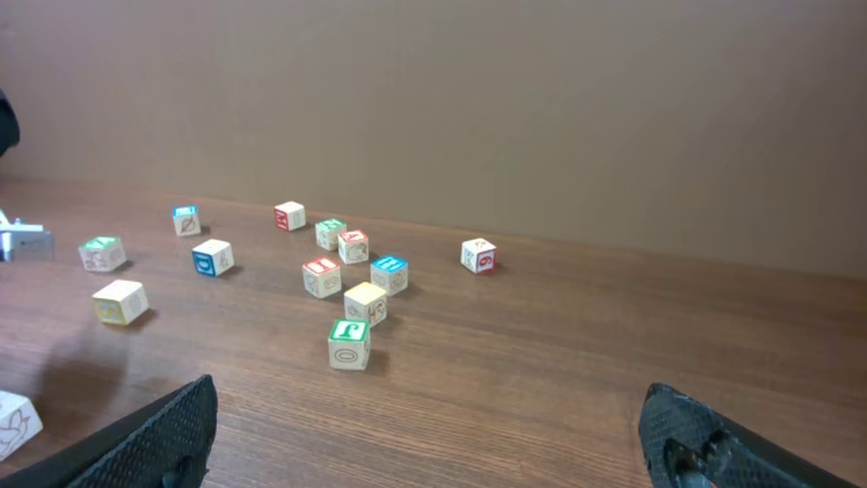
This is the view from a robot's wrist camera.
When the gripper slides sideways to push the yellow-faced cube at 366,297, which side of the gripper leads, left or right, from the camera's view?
Left
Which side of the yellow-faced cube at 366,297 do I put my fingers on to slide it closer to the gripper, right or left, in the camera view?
Left
